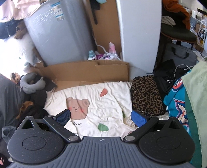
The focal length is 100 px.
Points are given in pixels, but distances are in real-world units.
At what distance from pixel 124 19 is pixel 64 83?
775 mm

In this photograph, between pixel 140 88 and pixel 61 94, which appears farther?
pixel 61 94

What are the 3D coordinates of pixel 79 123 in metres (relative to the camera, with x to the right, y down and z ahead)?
(-0.165, 0.236, 0.615)

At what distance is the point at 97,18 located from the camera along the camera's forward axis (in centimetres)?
71.0

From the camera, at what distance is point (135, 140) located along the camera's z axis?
56 millimetres

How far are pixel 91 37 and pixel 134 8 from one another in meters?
0.599

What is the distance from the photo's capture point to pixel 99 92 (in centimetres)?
75.8

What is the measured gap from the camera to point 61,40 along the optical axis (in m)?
0.649

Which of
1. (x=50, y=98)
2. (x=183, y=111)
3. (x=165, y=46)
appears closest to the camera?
(x=183, y=111)

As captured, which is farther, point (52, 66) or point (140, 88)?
point (52, 66)

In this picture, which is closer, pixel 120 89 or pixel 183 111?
pixel 183 111

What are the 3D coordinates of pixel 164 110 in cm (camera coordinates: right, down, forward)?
(42.1, 14.6, 55.7)

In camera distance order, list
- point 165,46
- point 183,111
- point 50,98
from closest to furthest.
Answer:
point 183,111
point 165,46
point 50,98

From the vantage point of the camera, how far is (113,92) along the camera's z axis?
28.83 inches

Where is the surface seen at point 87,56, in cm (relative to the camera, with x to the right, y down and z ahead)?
(-14.0, -28.8, 83.7)

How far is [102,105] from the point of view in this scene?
0.680m

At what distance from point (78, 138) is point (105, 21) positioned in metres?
0.930

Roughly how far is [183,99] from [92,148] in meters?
0.535

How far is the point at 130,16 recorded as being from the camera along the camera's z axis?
0.412m

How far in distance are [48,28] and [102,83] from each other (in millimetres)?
654

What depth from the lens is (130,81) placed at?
78.9 centimetres

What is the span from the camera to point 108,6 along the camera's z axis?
23.78 inches

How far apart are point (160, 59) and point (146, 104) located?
46.2cm
